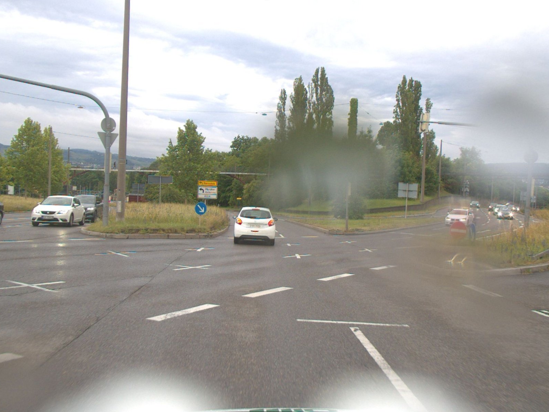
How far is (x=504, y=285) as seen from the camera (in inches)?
477

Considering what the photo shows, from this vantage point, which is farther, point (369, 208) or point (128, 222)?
point (369, 208)

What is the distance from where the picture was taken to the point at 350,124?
56.4 meters

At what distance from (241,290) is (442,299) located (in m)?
3.60

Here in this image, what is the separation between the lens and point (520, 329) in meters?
7.48

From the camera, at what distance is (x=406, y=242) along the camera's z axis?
2891 cm

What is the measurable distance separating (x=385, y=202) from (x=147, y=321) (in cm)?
6771

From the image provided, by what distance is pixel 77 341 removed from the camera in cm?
613

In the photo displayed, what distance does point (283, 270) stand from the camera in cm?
1399

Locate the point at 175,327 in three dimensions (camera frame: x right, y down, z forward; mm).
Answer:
(-1249, 1451, 6949)

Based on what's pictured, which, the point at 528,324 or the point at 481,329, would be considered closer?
the point at 481,329

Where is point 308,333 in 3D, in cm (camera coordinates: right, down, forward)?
(42, 147, 675)

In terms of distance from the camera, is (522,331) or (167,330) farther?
(522,331)

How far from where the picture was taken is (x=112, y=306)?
822cm

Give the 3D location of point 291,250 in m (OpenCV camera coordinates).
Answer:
(0.62, 1.55, 20.58)

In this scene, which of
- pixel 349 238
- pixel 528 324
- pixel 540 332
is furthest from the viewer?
pixel 349 238

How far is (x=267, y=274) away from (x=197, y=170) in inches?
2059

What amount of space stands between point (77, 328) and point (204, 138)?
201 ft

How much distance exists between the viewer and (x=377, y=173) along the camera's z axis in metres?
80.1

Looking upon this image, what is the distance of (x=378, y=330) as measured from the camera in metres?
7.13

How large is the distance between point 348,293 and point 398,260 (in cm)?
838

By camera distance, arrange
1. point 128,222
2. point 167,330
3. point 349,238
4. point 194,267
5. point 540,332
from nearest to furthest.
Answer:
1. point 167,330
2. point 540,332
3. point 194,267
4. point 128,222
5. point 349,238

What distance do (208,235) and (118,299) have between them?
1602cm
